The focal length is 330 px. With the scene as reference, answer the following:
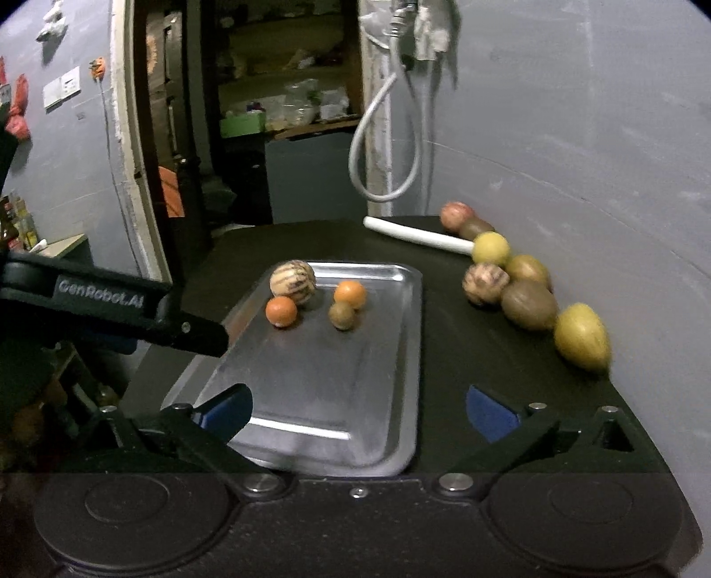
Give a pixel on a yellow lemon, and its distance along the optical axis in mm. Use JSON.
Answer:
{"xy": [581, 337], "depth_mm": 254}

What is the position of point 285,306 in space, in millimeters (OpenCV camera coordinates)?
(-79, -2, 340)

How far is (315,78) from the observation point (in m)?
1.654

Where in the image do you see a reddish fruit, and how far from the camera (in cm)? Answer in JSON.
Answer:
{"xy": [457, 214], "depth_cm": 53.5}

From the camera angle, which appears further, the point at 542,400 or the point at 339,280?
the point at 339,280

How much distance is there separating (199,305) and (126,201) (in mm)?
687

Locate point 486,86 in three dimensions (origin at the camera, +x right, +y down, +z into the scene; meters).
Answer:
(0.200, -0.356, 0.422)

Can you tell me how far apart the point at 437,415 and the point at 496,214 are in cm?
36.6

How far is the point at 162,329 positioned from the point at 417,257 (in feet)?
1.362

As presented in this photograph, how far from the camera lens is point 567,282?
1.075 ft

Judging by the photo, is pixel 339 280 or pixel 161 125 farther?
pixel 161 125

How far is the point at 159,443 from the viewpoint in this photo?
0.072m

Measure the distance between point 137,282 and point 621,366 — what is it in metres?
0.365

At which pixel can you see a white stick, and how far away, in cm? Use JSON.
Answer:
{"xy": [418, 234], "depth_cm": 51.2}

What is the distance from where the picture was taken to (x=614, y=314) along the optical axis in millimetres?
254

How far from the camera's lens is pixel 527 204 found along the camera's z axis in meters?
0.392

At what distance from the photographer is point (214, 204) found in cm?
157.0

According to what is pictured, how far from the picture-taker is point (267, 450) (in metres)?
0.218

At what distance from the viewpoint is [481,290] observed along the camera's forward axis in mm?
345
